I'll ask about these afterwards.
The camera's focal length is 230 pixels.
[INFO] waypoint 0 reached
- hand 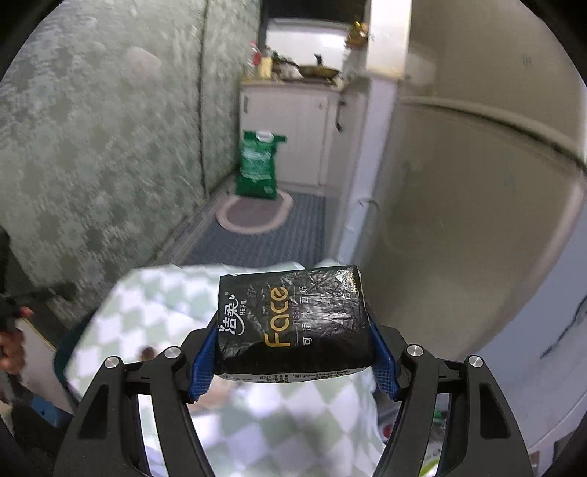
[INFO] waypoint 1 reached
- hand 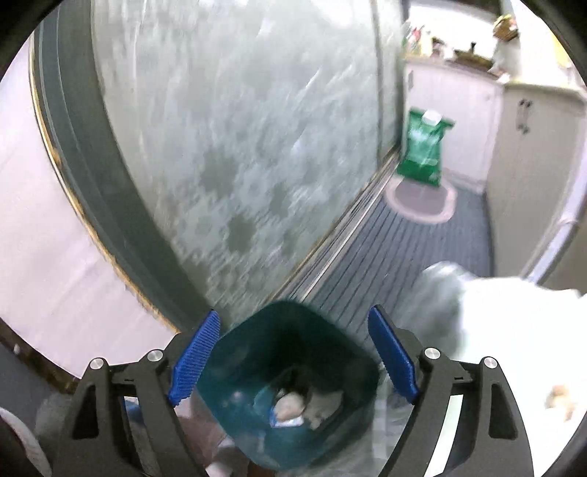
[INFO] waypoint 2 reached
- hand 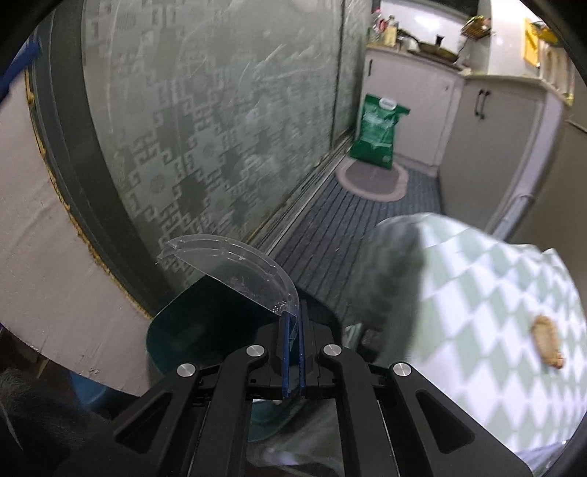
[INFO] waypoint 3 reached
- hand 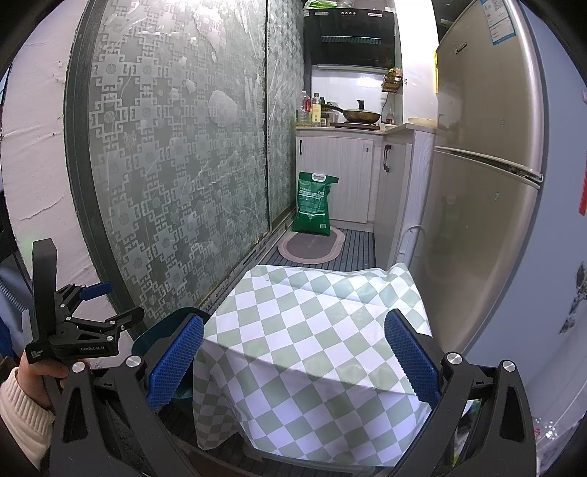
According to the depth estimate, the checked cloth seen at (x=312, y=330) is 27.3 centimetres from the camera.
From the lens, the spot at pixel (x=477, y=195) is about 25.8 centimetres away.
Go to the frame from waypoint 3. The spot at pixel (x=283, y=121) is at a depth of 130.7 centimetres.
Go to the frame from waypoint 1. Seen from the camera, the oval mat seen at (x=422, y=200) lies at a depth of 98.3 centimetres.
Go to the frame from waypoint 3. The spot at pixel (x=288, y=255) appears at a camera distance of 129.7 centimetres.
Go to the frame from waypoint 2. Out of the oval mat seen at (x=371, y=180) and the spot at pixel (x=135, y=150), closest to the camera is the spot at pixel (x=135, y=150).
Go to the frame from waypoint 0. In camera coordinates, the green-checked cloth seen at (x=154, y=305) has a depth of 21.9 centimetres.
